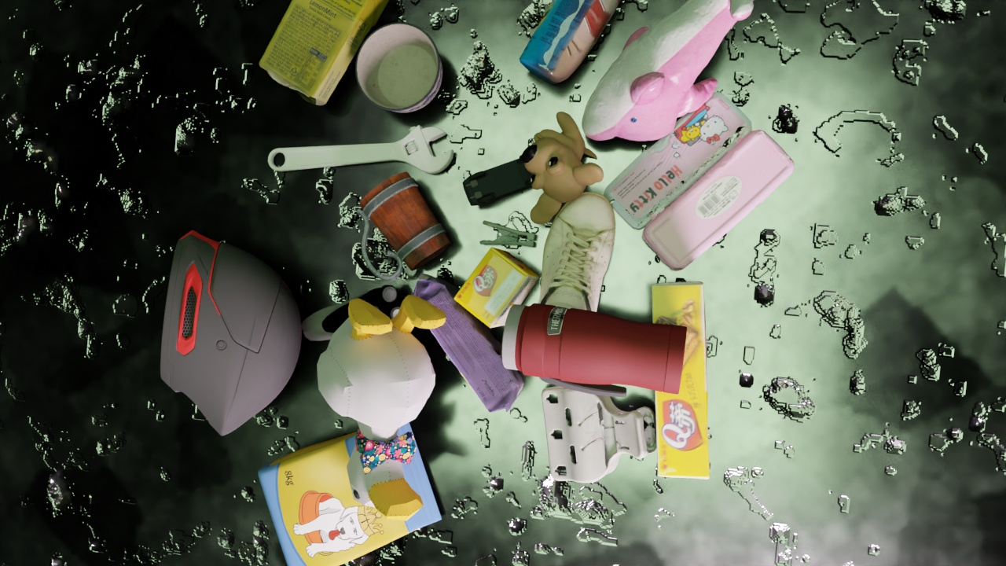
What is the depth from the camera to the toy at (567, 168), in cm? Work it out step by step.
Edge pixels: (531, 220), (599, 166)
Physical size across the view ≈ 11.0 cm
Size in pixels = √((599 - 531)² + (220 - 166)²) = 87 px
Focal length ≈ 720 px
Depth = focal length × physical size / size in pixels = 720 × 11.0 / 87 = 91.0 cm
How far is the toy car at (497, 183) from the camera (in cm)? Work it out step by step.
Edge pixels: (467, 198), (530, 173)
Physical size across the view ≈ 9.1 cm
Size in pixels = √((530 - 467)² + (198 - 173)²) = 68 px
Depth = focal length × physical size / size in pixels = 720 × 9.1 / 68 = 96.4 cm
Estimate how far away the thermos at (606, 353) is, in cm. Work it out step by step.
Edge pixels: (503, 336), (684, 361)
Physical size across the view ≈ 21.0 cm
Size in pixels = √((684 - 503)² + (361 - 336)²) = 183 px
Depth = focal length × physical size / size in pixels = 720 × 21.0 / 183 = 82.6 cm
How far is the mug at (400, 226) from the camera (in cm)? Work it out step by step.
Edge pixels: (371, 190), (418, 268)
Physical size across the view ≈ 12.2 cm
Size in pixels = √((418 - 371)² + (268 - 190)²) = 91 px
Depth = focal length × physical size / size in pixels = 720 × 12.2 / 91 = 96.5 cm
